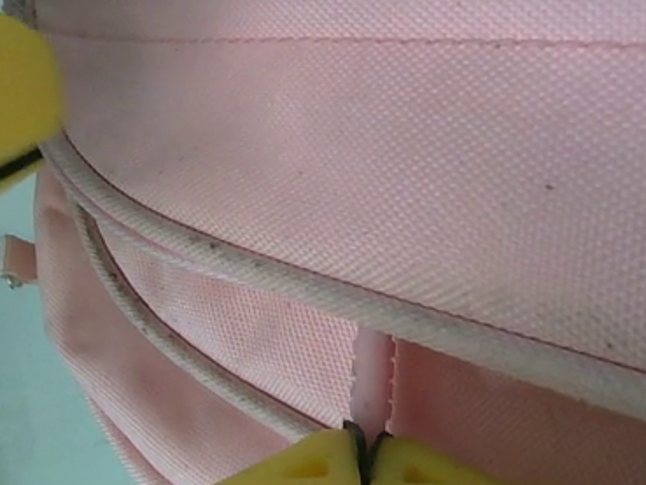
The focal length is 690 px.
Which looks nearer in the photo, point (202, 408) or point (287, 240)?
point (287, 240)

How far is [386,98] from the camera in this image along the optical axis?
87 millimetres

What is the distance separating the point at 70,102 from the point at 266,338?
0.196 feet

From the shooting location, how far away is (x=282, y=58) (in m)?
0.10

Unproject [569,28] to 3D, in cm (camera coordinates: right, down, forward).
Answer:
(2.7, -2.3, 7.2)

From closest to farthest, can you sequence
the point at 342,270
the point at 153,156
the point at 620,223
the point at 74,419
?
1. the point at 620,223
2. the point at 342,270
3. the point at 153,156
4. the point at 74,419

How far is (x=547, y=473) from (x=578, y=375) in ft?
0.06

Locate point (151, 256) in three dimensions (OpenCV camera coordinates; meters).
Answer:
(-0.030, 0.002, 0.123)

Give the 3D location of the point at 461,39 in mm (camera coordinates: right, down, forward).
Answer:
(17, -24, 82)

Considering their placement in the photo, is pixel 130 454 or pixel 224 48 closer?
pixel 224 48

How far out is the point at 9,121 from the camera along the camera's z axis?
0.10 m

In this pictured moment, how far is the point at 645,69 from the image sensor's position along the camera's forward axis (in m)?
0.07

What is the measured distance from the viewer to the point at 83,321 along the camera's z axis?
0.14 metres

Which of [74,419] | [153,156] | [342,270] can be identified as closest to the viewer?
[342,270]

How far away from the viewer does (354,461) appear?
0.08 meters

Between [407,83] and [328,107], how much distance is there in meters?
0.01

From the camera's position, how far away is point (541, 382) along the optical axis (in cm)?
7.5

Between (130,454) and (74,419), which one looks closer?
(130,454)

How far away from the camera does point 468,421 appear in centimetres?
8.8

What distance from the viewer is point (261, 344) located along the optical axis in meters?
0.11

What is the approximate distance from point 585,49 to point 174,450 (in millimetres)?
101

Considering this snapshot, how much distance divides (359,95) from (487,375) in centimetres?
3.9

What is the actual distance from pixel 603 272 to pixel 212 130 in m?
0.06
